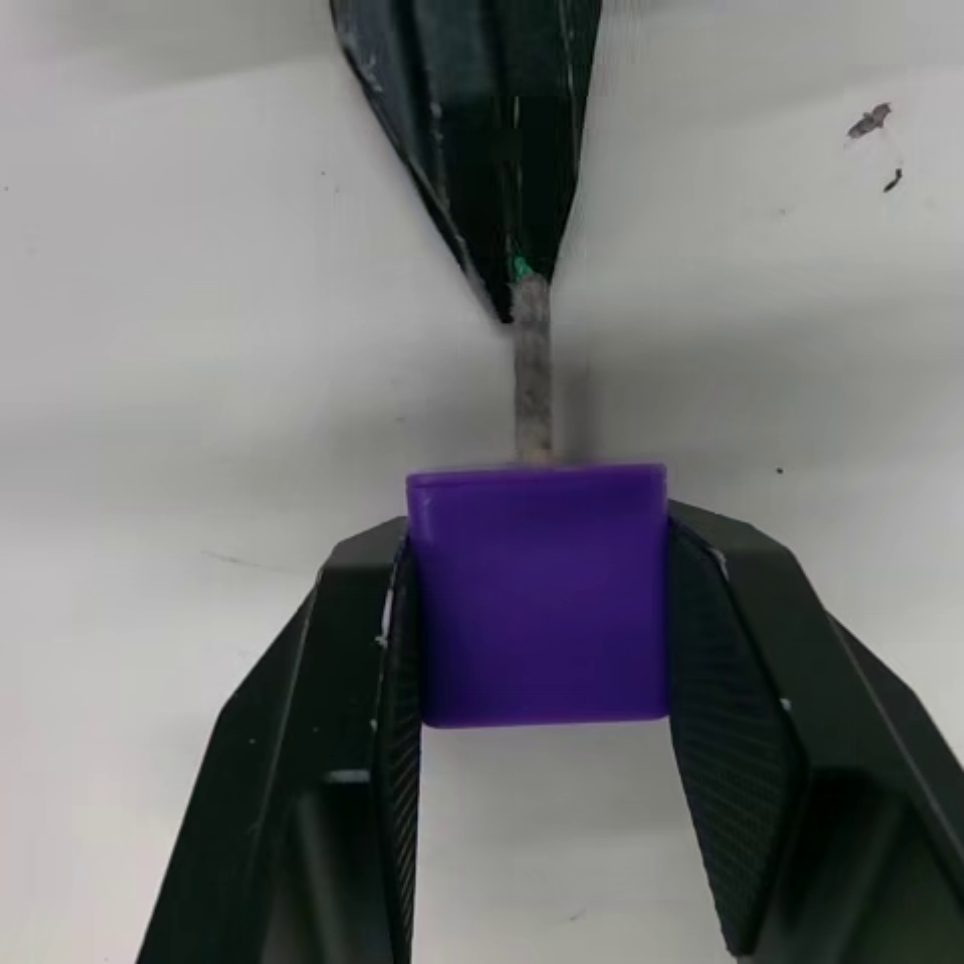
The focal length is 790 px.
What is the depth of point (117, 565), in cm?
11.2
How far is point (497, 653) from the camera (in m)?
0.085
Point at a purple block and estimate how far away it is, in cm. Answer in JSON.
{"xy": [539, 593], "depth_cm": 8.5}
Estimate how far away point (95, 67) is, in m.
0.113
